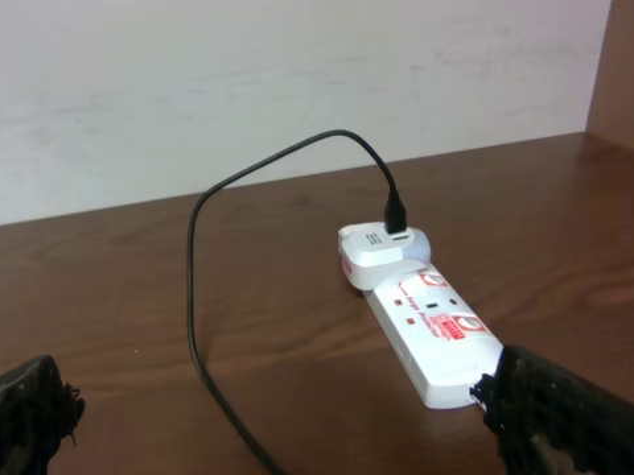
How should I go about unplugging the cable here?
Grip the black connector itself and pull it straight out while steadying what it is plugged into, rather than tugging on the cord.
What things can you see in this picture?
A white power strip with a white plug adapter in it, a black cable plugged into the adapter, a brown wooden surface, a pale wall behind, and dark gripper fingers at the edges.
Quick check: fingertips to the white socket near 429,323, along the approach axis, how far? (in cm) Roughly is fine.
18cm
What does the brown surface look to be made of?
It looks like wood, or a wood-effect finish.
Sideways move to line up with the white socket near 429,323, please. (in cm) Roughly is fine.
right 11cm
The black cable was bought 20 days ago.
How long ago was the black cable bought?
20 days ago
